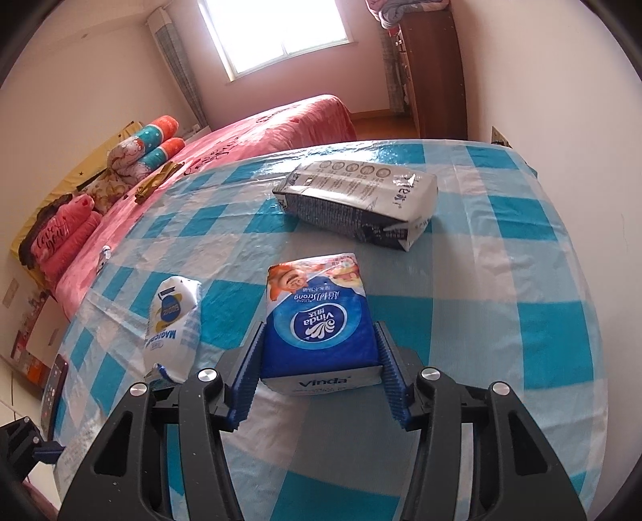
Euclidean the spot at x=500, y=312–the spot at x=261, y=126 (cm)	120
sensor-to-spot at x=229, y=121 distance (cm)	249
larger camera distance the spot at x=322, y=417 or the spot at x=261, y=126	spot at x=261, y=126
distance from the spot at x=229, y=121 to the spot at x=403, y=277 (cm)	317
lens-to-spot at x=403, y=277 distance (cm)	15
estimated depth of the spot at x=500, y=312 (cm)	11
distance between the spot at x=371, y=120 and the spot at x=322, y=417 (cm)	254
